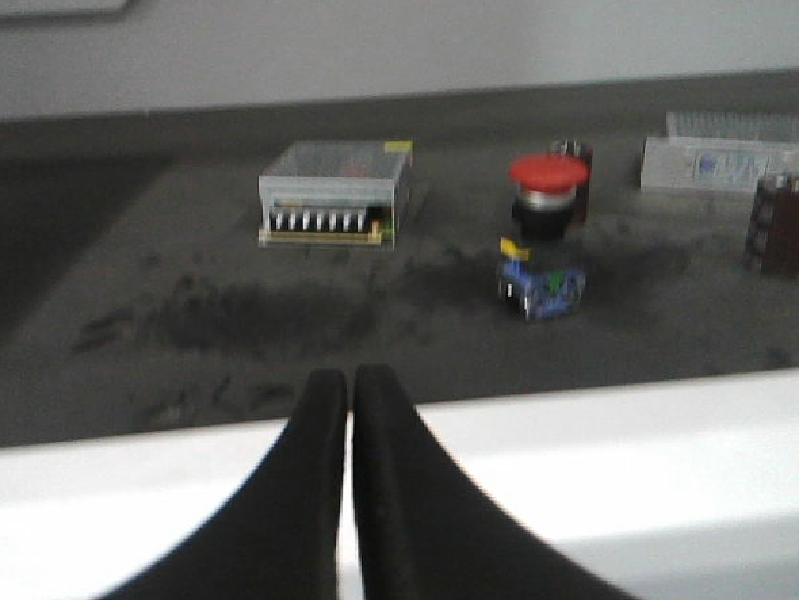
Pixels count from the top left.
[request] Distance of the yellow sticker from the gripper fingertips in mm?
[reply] 438 mm.
